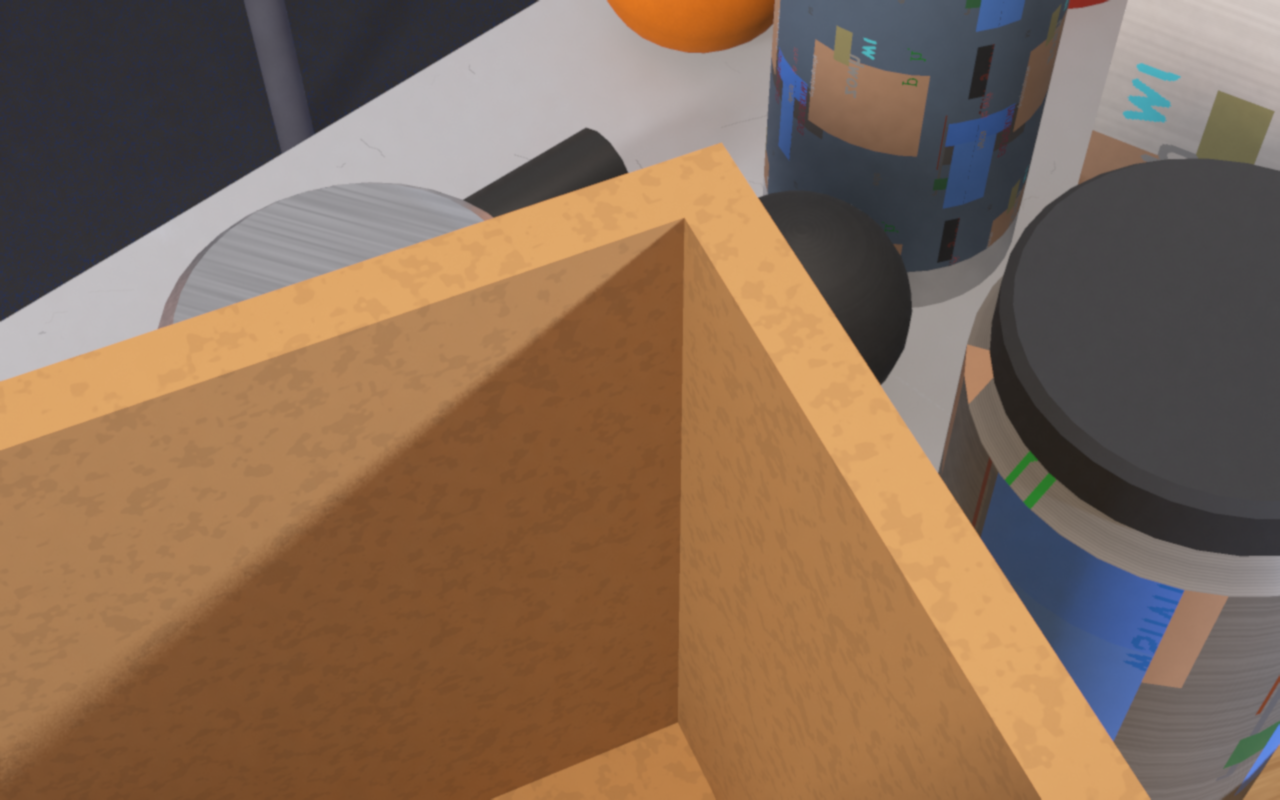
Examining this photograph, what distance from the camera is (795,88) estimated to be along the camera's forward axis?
16.89 inches

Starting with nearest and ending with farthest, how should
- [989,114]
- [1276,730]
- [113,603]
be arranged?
[113,603] → [1276,730] → [989,114]

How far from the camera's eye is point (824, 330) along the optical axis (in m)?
0.25

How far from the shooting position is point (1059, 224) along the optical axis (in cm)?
30.6

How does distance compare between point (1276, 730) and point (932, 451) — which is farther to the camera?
point (932, 451)

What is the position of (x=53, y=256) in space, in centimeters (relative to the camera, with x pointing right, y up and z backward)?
(-44.4, 10.9, -134.2)

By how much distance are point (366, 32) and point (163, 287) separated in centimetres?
105.0

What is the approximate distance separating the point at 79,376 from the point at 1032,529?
15.5 cm

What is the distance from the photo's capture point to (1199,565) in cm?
28.5

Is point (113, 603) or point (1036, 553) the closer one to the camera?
point (113, 603)

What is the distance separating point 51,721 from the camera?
290mm

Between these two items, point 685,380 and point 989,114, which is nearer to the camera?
point 685,380

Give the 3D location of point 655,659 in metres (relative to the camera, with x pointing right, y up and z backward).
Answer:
(0.003, -0.054, -0.366)

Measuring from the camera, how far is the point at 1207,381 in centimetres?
28.6

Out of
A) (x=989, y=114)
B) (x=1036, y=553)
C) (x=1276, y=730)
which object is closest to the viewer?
(x=1036, y=553)

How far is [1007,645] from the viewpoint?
0.713ft

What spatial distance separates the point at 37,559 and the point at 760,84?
0.31m

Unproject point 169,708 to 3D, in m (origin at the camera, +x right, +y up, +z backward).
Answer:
(-0.080, -0.053, -0.302)

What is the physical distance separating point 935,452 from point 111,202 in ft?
3.49

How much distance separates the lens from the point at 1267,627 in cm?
29.4

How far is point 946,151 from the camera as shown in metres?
0.42

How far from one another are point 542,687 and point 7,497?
136mm
